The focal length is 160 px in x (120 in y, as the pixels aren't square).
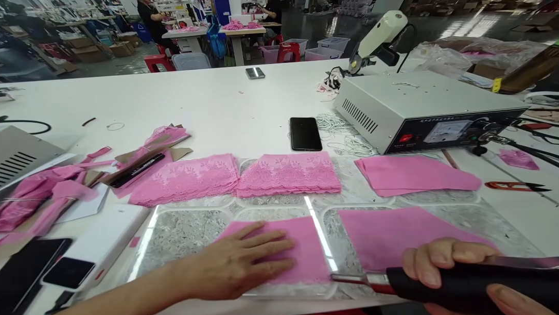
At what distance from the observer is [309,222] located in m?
0.283

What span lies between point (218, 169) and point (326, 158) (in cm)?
23.5

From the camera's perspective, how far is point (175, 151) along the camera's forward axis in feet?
1.299

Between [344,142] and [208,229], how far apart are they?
41.6 cm

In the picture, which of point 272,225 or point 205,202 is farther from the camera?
point 205,202

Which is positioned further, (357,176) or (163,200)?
(357,176)

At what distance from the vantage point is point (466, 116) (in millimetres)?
376

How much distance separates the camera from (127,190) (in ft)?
1.053

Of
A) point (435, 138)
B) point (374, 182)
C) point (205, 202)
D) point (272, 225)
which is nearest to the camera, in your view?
point (272, 225)

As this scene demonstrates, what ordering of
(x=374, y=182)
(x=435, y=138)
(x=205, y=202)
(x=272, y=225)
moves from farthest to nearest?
(x=435, y=138) > (x=374, y=182) > (x=205, y=202) > (x=272, y=225)

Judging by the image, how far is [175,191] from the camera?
29.3 centimetres

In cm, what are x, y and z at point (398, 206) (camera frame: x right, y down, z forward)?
(21.6, 11.9, 32.3)

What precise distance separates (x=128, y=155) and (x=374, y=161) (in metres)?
0.563

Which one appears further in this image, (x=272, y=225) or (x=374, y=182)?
(x=374, y=182)

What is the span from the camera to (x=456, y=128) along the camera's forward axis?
39.0cm

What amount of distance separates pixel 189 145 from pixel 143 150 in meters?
0.117

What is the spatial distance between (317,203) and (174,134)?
0.415m

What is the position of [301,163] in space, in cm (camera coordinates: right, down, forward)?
(4.5, 1.7, 34.7)

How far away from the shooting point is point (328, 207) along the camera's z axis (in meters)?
0.308

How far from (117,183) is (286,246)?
0.382 meters

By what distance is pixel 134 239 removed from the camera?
252 millimetres

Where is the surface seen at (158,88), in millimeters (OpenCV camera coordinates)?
(-854, -650, 1053)

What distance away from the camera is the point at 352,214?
11.91 inches
